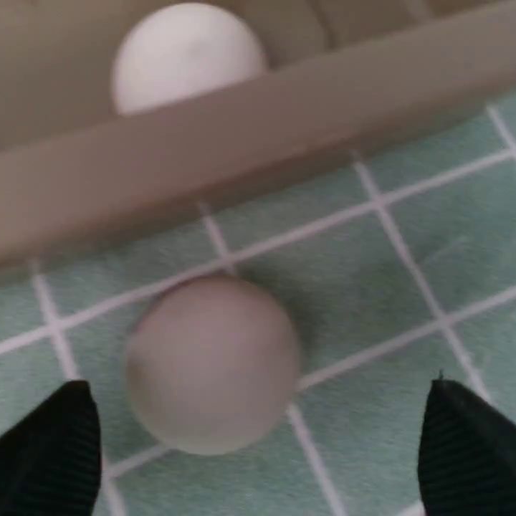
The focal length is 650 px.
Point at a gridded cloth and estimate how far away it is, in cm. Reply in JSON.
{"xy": [486, 256], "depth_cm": 18.4}
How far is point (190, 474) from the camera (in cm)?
15.5
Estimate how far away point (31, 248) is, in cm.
7.7
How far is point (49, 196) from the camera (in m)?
0.08
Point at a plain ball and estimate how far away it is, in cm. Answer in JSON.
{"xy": [212, 355], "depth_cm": 13.1}
